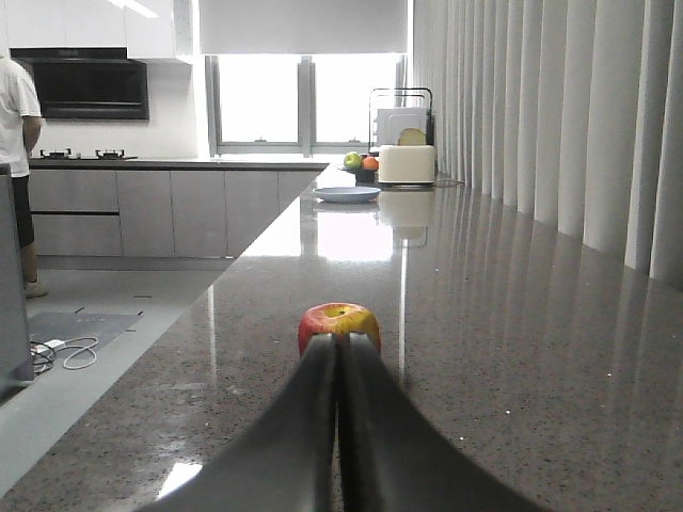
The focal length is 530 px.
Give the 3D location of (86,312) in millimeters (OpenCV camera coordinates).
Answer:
(-1568, 460, 3298)

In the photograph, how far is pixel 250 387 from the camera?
0.452m

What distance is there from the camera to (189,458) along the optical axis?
1.159ft

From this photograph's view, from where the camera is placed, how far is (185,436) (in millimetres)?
378

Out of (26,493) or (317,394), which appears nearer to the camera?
(317,394)

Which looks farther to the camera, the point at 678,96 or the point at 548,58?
the point at 548,58

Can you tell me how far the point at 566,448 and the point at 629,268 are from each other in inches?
23.20

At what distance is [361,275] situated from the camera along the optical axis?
822 millimetres

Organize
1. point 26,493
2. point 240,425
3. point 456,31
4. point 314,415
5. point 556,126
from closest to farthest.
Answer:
point 314,415
point 26,493
point 240,425
point 556,126
point 456,31

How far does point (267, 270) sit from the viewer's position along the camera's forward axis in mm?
865

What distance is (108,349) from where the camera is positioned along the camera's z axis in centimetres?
272.1

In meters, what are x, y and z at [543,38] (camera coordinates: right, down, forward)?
(0.479, -0.471, 1.259)

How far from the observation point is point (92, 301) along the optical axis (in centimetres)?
349.1

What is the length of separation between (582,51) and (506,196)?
1.921ft

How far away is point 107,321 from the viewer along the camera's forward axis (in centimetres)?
312.1

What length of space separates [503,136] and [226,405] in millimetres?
1529

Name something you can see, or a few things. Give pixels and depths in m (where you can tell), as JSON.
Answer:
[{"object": "apple", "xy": [338, 318], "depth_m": 0.441}, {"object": "fruit bowl", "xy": [362, 162]}, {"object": "toaster", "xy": [406, 162], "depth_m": 2.150}, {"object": "blue plate", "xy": [347, 194], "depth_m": 1.687}, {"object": "person", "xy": [16, 160]}]

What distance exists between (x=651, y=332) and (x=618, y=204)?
0.440 m
